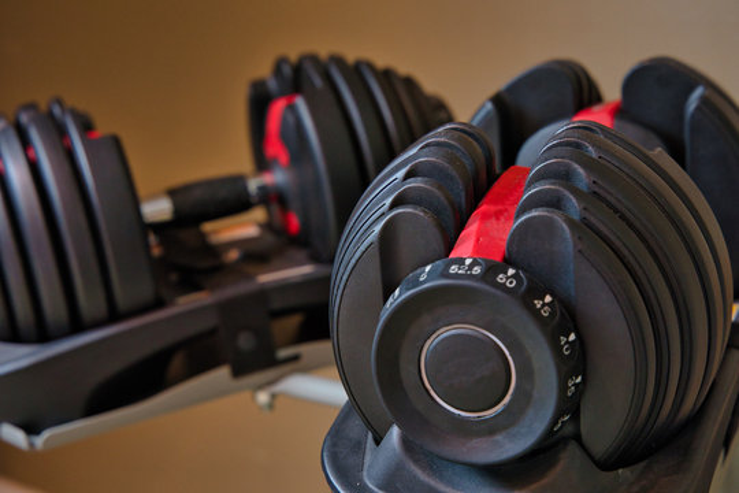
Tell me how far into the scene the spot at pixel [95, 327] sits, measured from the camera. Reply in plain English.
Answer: Its depth is about 975 mm.
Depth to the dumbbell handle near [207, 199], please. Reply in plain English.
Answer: 1152 mm, roughly.
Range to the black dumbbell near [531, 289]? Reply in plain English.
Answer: It's roughly 550 mm from the lens.
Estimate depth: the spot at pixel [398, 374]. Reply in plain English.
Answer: Approximately 574 mm.
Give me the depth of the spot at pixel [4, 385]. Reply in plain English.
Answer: Its depth is about 916 mm.
